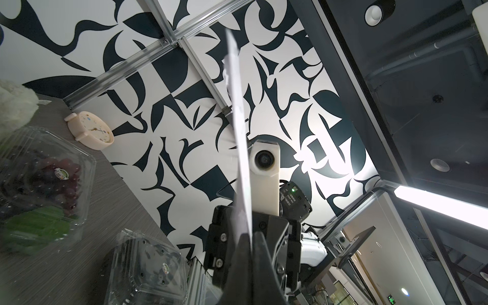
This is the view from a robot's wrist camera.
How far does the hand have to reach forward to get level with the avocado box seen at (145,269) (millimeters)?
About 156 millimeters.

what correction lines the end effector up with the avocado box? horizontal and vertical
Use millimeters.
224 millimeters left / 301 millimeters down.

